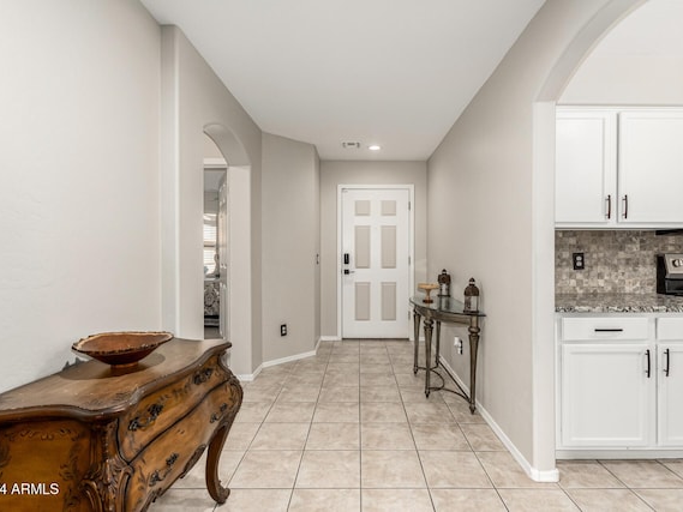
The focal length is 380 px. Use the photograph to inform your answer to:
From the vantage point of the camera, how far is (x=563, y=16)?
171 cm

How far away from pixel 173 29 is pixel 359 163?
3292mm

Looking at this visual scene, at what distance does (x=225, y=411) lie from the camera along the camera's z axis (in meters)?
1.73

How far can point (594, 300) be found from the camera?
2357mm

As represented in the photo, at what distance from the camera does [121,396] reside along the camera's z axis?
111 centimetres

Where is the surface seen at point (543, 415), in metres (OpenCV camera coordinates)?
(1.08, 0.85, 1.98)

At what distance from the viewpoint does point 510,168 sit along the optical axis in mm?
2308

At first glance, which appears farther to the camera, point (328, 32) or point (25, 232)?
point (328, 32)

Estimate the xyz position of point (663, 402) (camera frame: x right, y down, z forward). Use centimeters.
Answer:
(182, 83, 207)

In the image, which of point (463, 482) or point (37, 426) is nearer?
point (37, 426)

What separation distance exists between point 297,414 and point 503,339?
161 centimetres

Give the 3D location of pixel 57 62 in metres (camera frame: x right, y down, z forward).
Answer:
(-1.03, -0.70, 1.43)

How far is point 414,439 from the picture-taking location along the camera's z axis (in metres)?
2.48

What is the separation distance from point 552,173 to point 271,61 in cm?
190

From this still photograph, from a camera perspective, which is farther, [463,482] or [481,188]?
[481,188]

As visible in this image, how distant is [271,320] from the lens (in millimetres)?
4134

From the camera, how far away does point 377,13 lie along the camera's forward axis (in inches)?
79.6

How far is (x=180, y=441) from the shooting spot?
1403 millimetres

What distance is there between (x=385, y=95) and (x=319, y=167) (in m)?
2.24

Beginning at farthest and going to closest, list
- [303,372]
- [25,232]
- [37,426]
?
[303,372], [25,232], [37,426]

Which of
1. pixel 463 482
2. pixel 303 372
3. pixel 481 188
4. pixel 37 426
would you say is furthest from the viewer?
pixel 303 372

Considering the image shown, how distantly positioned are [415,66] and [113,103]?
1.86 metres

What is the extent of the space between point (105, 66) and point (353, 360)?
354 centimetres
